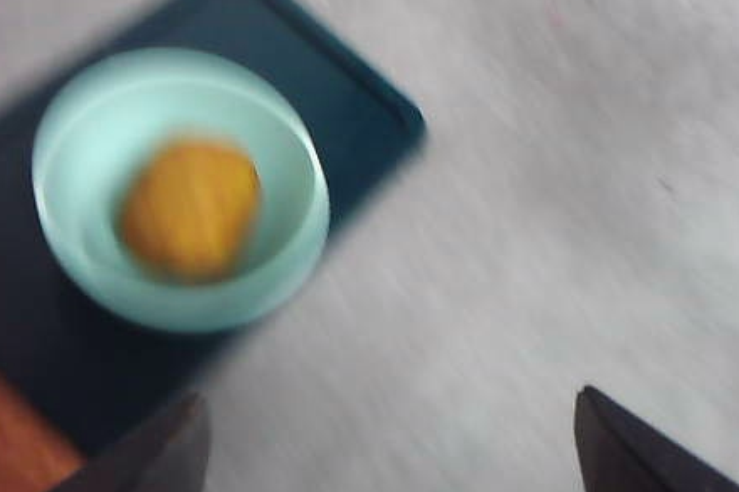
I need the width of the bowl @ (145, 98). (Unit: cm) Around 12.5 cm, I'd say.
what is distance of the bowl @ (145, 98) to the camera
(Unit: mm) Approximately 370 mm.
